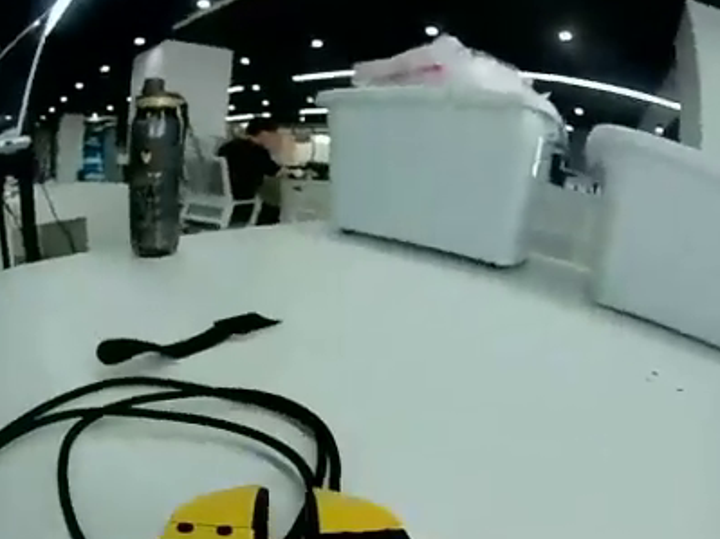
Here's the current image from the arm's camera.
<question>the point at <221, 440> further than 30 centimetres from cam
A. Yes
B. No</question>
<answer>B.</answer>
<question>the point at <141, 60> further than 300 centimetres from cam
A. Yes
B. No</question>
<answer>A.</answer>
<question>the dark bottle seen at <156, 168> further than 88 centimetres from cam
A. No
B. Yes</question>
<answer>A.</answer>
